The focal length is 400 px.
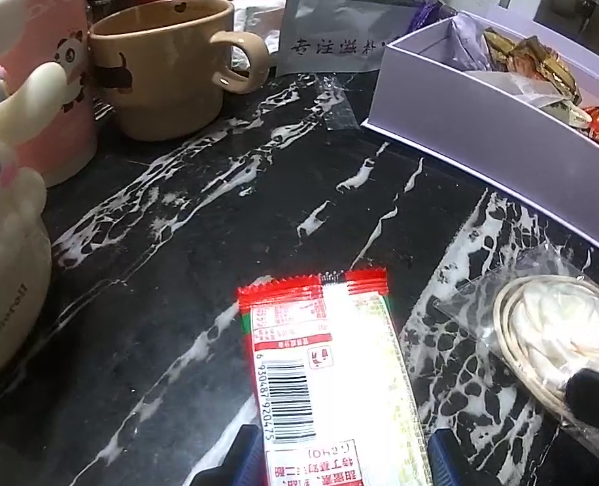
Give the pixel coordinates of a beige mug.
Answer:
(168, 66)

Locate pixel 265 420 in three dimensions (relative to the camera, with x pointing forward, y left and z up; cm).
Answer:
(11.1, 1.1, -5.2)

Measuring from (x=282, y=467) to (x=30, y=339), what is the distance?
119 millimetres

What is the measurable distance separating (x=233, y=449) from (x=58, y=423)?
2.91 inches

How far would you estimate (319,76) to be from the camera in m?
0.307

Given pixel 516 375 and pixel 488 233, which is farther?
pixel 488 233

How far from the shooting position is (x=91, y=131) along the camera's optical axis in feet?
0.690

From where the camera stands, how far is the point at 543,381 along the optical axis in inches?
4.90

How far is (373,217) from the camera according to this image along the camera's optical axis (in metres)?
0.194

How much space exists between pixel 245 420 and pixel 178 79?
17.3 cm

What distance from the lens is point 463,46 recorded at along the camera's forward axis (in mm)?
305

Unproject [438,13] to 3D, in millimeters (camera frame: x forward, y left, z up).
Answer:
(318, -119, 224)

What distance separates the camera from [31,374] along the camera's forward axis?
12.8 cm

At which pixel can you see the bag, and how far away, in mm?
(567, 328), 133 mm

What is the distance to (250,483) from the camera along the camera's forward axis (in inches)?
3.45

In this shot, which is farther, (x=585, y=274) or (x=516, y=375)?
(x=585, y=274)

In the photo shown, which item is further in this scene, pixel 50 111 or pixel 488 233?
pixel 488 233

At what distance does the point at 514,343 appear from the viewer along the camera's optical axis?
13.6 centimetres

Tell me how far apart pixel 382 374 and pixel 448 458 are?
1.47 inches
